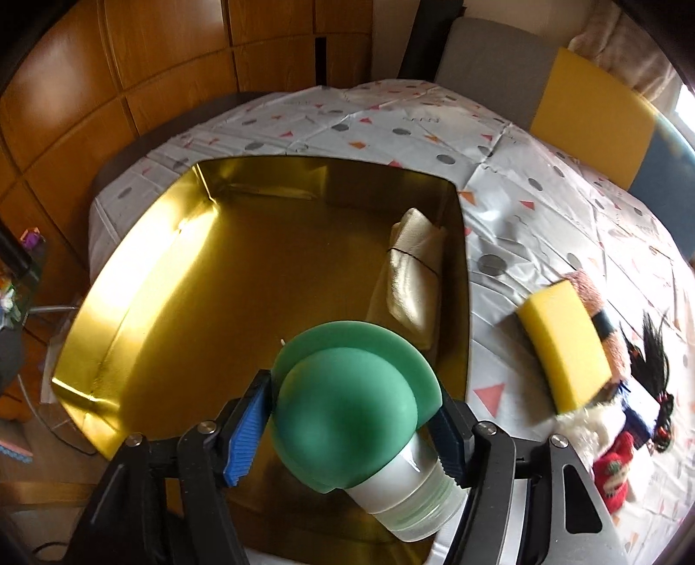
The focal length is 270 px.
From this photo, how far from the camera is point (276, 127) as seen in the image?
0.38 metres

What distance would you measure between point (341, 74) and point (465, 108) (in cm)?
78.7

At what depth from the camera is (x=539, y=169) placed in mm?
348

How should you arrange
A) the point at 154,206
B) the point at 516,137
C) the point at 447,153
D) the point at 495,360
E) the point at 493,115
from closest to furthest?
the point at 495,360
the point at 154,206
the point at 447,153
the point at 516,137
the point at 493,115

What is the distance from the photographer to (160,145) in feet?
1.34

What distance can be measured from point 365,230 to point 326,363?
0.17m

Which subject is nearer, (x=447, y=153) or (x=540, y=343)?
(x=540, y=343)

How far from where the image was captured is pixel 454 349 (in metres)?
0.14

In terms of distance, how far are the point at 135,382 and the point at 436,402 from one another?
223mm

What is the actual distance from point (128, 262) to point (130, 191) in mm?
262

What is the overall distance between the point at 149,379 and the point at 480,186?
16.29 inches

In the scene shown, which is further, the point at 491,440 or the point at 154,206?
the point at 154,206

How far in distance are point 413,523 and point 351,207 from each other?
0.844 ft

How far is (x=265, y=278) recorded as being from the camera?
0.702ft

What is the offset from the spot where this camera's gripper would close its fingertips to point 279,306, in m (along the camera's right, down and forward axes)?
(-0.051, -0.035, 0.071)

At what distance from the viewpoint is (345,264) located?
219 millimetres

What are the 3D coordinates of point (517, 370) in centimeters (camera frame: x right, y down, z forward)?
(13.5, 5.2, 17.4)

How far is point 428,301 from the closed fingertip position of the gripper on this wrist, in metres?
0.07

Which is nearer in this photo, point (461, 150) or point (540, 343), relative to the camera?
point (540, 343)

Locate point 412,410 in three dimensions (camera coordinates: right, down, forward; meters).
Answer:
(0.023, 0.037, 0.086)

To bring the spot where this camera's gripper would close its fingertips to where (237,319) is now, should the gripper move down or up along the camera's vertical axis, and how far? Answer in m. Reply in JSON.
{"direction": "up", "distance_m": 0.025}

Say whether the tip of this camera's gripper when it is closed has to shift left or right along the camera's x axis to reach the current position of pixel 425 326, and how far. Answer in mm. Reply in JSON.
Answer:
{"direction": "right", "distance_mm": 47}

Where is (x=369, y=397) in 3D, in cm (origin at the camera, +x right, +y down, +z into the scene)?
(0.8, 3.0, 8.3)

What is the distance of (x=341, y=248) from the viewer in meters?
0.23

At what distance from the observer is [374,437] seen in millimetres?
80

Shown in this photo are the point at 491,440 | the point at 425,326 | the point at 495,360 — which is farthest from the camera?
the point at 495,360

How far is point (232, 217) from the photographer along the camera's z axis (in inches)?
10.03
